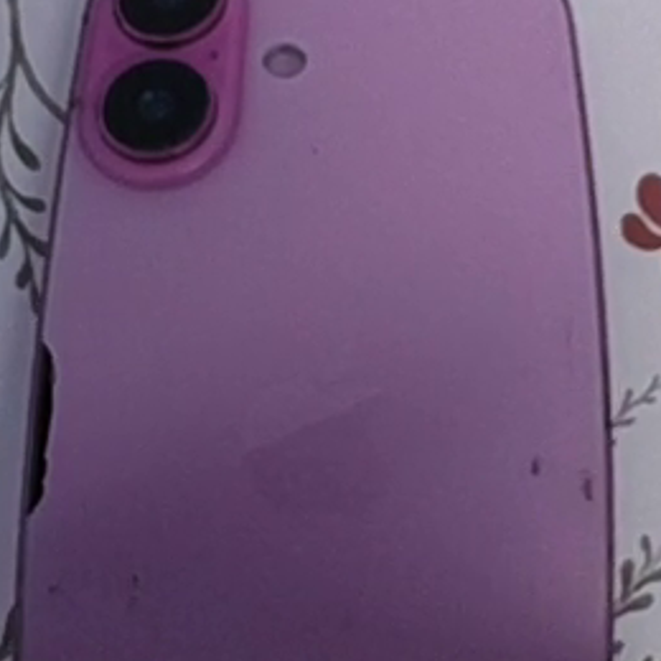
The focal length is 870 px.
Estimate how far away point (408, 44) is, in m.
0.114
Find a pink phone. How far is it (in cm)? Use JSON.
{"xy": [316, 649], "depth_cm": 9.2}
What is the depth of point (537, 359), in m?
0.101
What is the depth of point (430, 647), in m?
0.092
